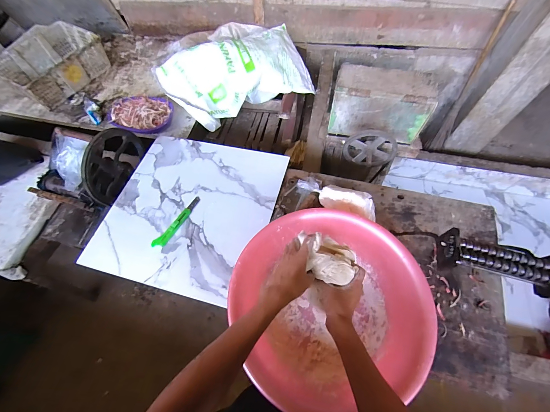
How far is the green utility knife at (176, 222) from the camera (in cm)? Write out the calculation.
Edges: (199, 198), (152, 246)
Actual size across the line of sight ≈ 19.9 cm
Size in pixels = √((199 - 152)² + (246 - 198)²) = 67 px
Focal length ≈ 260 px
Distance from the camera = focal length × actual size / size in pixels = 260 × 19.9 / 67 = 77.2 cm
